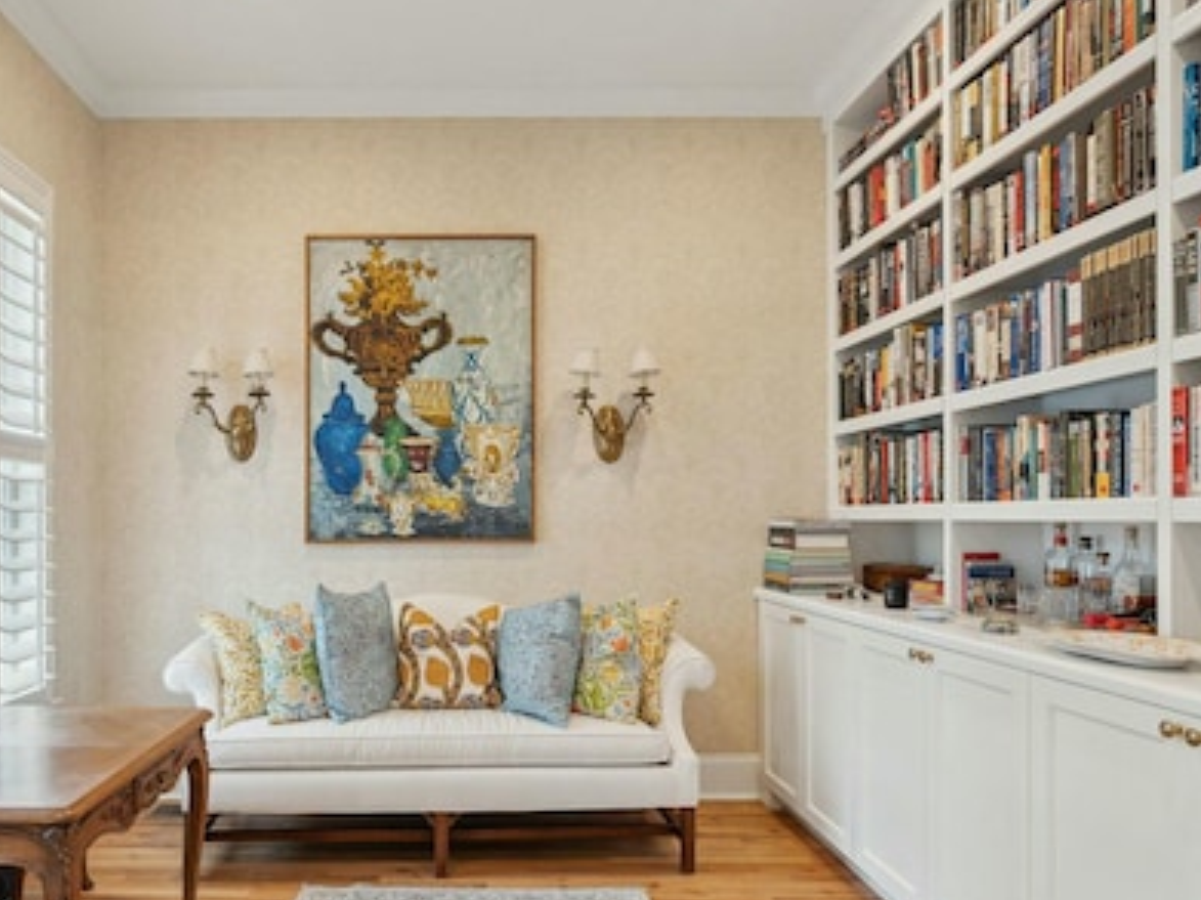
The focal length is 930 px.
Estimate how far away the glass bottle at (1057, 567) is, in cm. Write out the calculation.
Edges: (1060, 524), (1060, 623)
Real size ≈ 28.8 cm
Apparent size = 623 − 524 = 99 px
Depth = focal length × real size ÷ apparent size = 930 × 28.8 ÷ 99 = 270.5 cm
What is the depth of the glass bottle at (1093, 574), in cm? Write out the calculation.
Edges: (1094, 534), (1096, 613)
Real size ≈ 22.5 cm
Apparent size = √((1096 − 1094)² + (613 − 534)²) = 79 px
Depth = focal length × real size ÷ apparent size = 930 × 22.5 ÷ 79 = 264.9 cm
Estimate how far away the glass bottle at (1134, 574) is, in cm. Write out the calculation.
Edges: (1131, 525), (1135, 621)
Real size ≈ 25.6 cm
Apparent size = √((1135 − 1131)² + (621 − 525)²) = 96 px
Depth = focal length × real size ÷ apparent size = 930 × 25.6 ÷ 96 = 248.0 cm
